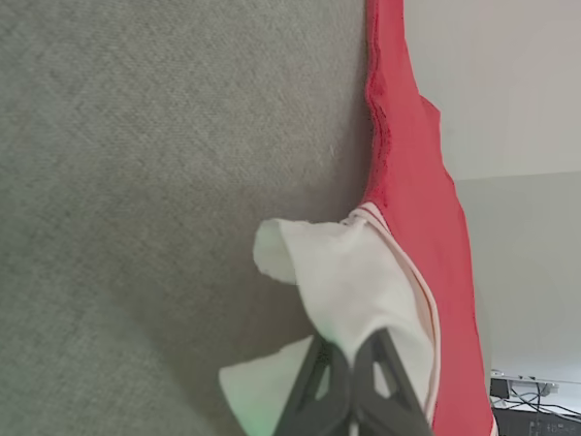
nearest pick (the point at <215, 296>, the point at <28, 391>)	The point at <28, 391>
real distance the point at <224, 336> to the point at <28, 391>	7.1 centimeters
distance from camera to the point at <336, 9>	28.4 centimeters
